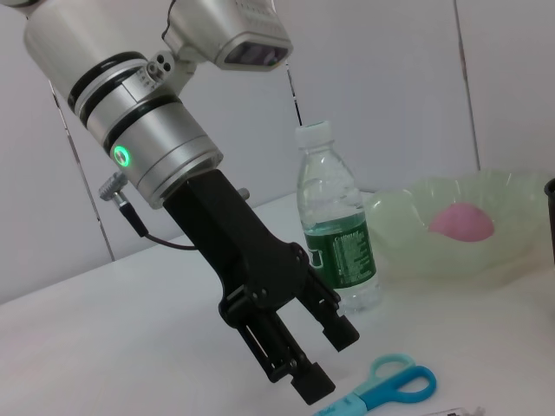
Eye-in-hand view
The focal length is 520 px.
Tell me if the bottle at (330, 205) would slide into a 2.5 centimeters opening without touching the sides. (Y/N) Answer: N
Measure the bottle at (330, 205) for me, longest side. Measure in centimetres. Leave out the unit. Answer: 17.5
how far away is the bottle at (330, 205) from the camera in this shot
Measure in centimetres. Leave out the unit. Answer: 46.5
